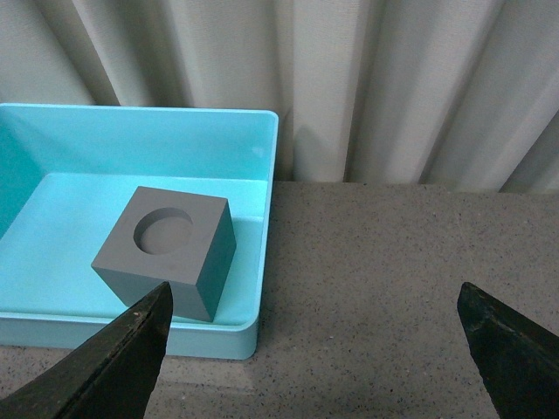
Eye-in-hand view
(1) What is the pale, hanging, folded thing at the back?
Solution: It looks like a curtain.
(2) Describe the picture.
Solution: A light blue tray holding a dark grey block with a round recess sits on a speckled grey-brown surface in front of a pale curtain, with two black gripper fingers in the foreground.
(3) How far must I translate sideways so my jaws align with the round-recess cube at (165, 253), in centimetres? A rough figure will do.
Solution: left by 11
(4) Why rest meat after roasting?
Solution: Resting lets the juices settle so that less runs out when the meat is cut.
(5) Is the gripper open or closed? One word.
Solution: Open
